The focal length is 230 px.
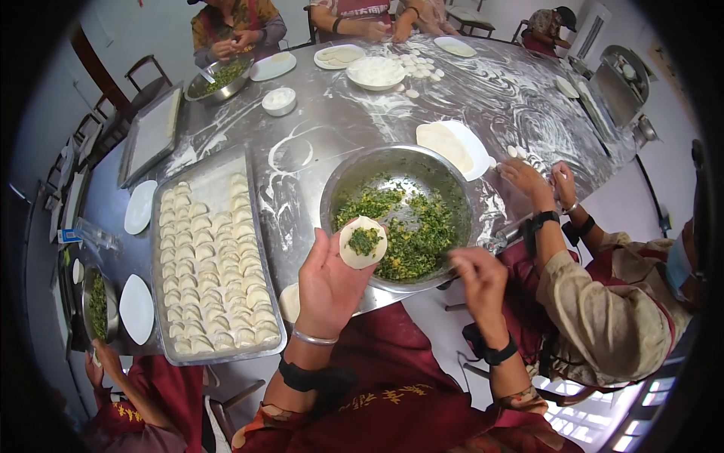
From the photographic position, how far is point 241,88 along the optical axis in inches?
26.10

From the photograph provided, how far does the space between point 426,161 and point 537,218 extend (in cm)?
25.9

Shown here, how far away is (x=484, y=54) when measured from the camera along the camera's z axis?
0.780m

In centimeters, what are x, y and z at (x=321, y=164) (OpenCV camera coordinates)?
(-8.9, -13.7, 53.1)

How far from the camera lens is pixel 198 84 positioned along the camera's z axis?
0.637 metres

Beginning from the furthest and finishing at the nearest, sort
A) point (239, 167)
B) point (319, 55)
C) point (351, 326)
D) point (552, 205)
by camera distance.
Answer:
point (319, 55) > point (239, 167) > point (351, 326) > point (552, 205)

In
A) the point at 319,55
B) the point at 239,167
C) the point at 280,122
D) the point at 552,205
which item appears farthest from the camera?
the point at 319,55

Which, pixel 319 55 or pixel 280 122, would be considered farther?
pixel 319 55

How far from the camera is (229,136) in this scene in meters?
0.582

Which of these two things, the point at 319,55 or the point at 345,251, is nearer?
the point at 345,251

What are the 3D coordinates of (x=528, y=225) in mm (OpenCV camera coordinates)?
(354, 7, 388)

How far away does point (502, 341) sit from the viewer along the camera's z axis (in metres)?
0.255

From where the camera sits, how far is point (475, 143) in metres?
0.524

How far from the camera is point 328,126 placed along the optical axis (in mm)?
574

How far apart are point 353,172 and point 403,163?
4.39 inches

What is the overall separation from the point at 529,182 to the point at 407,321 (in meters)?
0.423

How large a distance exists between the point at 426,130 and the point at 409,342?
0.504 metres

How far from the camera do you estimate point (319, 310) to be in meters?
0.249

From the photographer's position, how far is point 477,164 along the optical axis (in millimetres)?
512

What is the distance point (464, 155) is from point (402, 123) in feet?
0.610

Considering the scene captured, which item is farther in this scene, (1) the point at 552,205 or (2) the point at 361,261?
(1) the point at 552,205

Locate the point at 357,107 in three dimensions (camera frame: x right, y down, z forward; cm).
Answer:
(-0.5, -32.7, 60.1)

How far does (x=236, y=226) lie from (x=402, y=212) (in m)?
0.358
